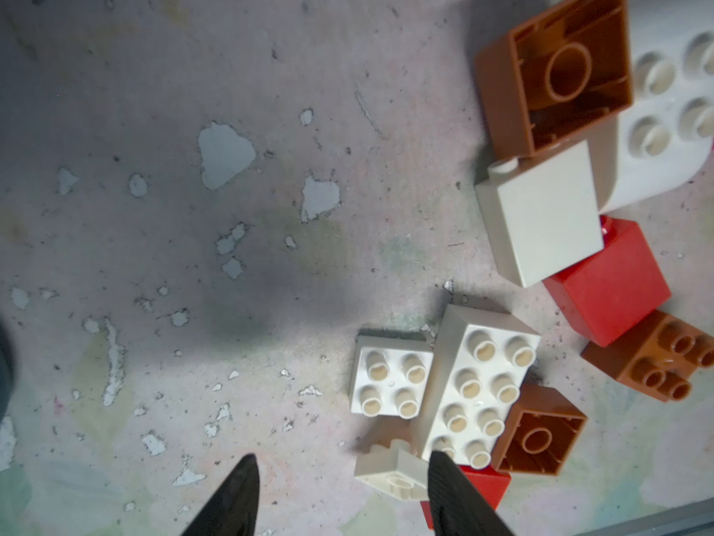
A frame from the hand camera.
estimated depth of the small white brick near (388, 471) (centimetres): 12.5
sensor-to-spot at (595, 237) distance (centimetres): 11.4
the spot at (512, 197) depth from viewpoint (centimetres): 10.4
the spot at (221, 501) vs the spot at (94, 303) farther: spot at (94, 303)
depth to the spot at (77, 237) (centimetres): 10.5
